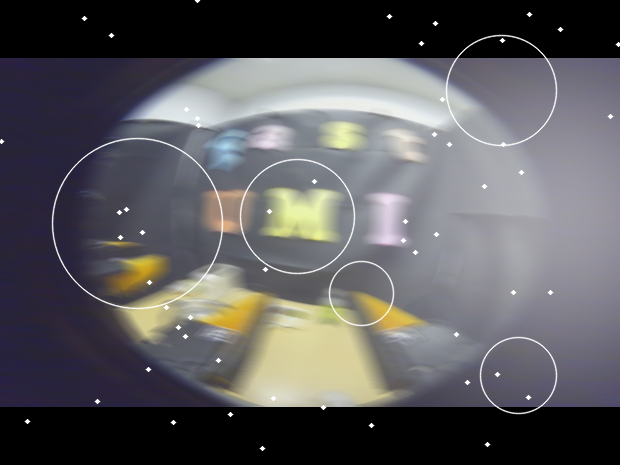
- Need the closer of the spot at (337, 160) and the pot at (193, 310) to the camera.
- Depth-wise, of the spot at (337, 160) and the pot at (193, 310), the nearer is the pot at (193, 310).
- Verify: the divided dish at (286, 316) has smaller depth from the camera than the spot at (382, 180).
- Yes.
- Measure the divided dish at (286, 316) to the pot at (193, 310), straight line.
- The estimated distance from the pot at (193, 310) to the divided dish at (286, 316) is 40.5 centimetres.
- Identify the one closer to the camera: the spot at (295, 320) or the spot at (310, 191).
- Weighing the spot at (295, 320) against the spot at (310, 191) for camera distance, the nearer is the spot at (295, 320).
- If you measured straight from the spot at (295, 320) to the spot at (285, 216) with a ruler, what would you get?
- A straight line from the spot at (295, 320) to the spot at (285, 216) would be 60.3 centimetres long.
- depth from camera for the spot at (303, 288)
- The distance from the camera to the spot at (303, 288) comes out to 83.5 centimetres.
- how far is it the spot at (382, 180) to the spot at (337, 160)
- The distance separating the spot at (382, 180) and the spot at (337, 160) is roughly 28.0 centimetres.
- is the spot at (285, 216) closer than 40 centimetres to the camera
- No.
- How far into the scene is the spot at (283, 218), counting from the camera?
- The spot at (283, 218) lies at roughly 84.9 centimetres from the camera.
